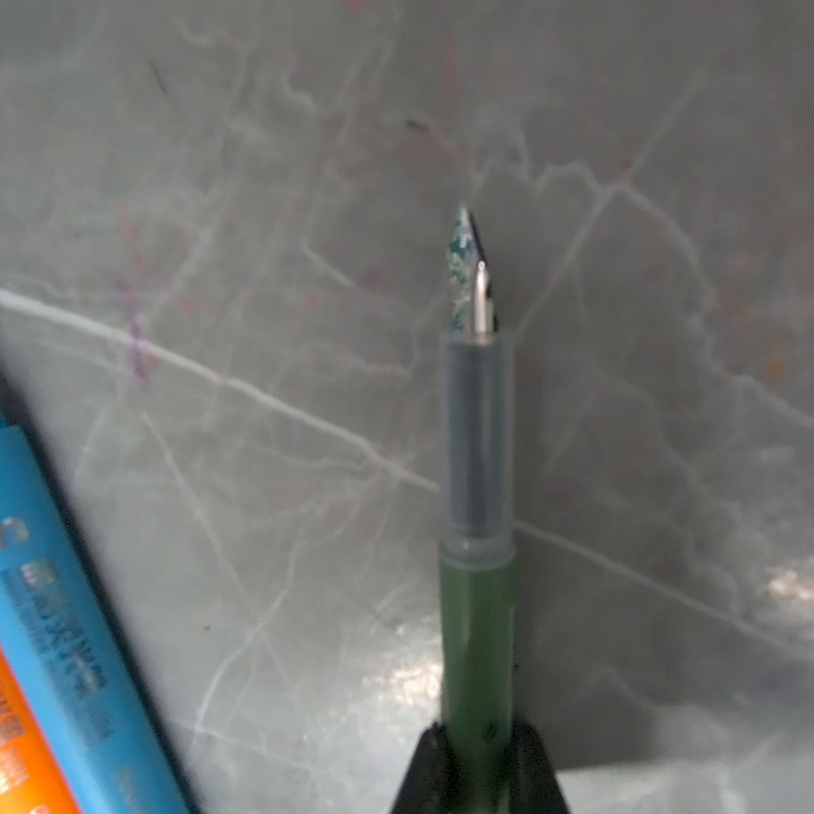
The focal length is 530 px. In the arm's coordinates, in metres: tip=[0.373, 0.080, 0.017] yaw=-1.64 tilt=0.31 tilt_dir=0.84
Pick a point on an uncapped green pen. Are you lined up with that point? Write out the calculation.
Uncapped green pen: at (478, 618)
Spot straight below the gripper: (470, 753)
Gap right in the picture ≈ 0.003 m
Gap up in the picture ≈ 0.029 m
Picture right, in the arm's axes = (cos(yaw), sin(yaw)) = (cos(-1.64), sin(-1.64)) = (-0.069, -0.998)
Picture up, in the arm's axes = (-sin(yaw), cos(yaw)) = (0.998, -0.069)
Move = gap right × picture right + gap up × picture up = 0.003 × (-0.069, -0.998) + 0.029 × (0.998, -0.069) = (0.029, -0.005) m
Target = tip + move = (0.373, 0.080) + (0.029, -0.005) = (0.402, 0.075) m
Length of the move = √(0.029² + (-0.005)²) = 0.029 m
Lined up (within 0.02 m)? 0.029 ≥ 0.02, so no
